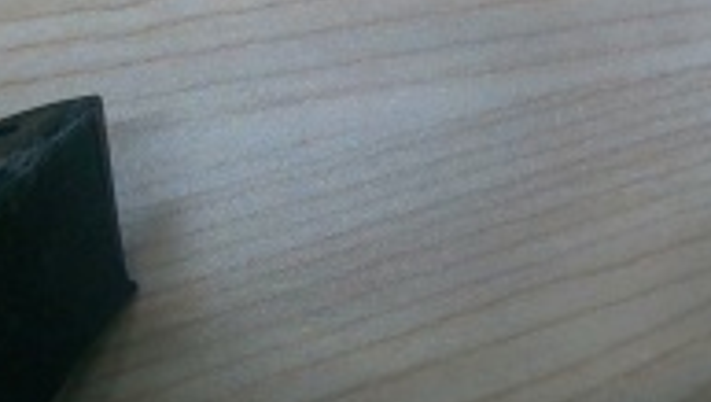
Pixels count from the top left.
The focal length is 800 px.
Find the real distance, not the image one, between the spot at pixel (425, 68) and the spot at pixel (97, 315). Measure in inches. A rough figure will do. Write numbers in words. Two inches.
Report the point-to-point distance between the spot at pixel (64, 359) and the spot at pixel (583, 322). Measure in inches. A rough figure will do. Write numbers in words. Two inches.
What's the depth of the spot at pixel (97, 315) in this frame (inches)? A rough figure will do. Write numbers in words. Three inches.
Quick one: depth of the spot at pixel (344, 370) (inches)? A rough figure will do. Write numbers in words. Four inches.
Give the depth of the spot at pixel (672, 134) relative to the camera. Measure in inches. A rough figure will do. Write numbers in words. Four inches.
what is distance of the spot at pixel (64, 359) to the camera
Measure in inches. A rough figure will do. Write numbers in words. Three inches.
